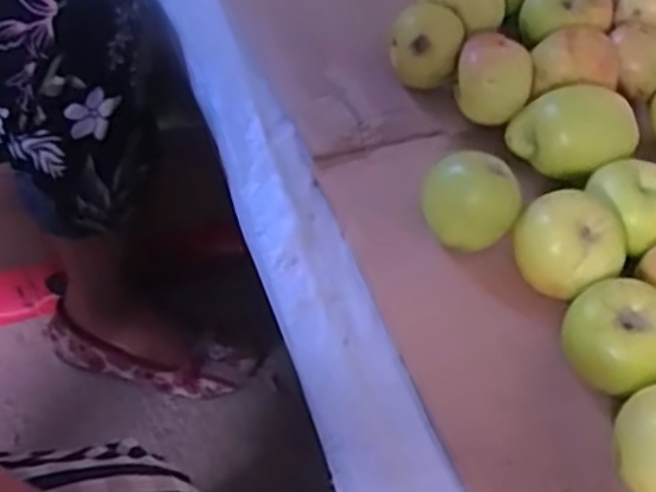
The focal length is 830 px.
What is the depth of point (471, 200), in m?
0.49
